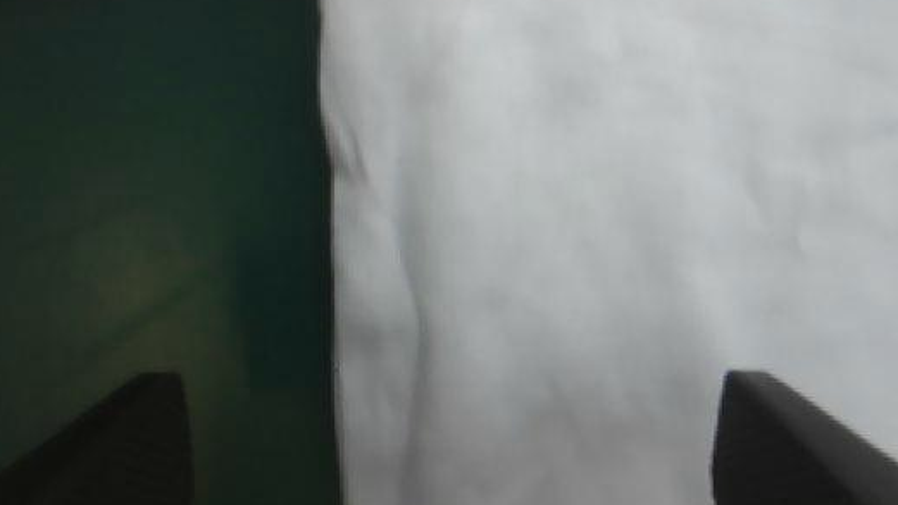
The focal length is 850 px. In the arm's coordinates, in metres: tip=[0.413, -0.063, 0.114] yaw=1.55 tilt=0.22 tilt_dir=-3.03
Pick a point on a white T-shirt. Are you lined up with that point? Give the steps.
White T-shirt: at (666, 95)
Spot straight below the gripper: (463, 353)
Gap right in the image ≈ 0.036 m
Gap up in the image ≈ 0.046 m
Image right, in the arm's axes = (cos(yaw), sin(yaw)) = (cos(1.55), sin(1.55)) = (0.021, 1.000)
Image up, in the arm's axes = (-sin(yaw), cos(yaw)) = (-1.000, 0.021)
Move = gap right × image right + gap up × image up = 0.036 × (0.021, 1.000) + 0.046 × (-1.000, 0.021) = (-0.045, 0.037) m
Target = tip + move = (0.413, -0.063) + (-0.045, 0.037) = (0.368, -0.026) m
Length of the move = √((-0.045)² + 0.037²) = 0.058 m
Lined up (within 0.02 m)? 0.058 ≥ 0.02, so no
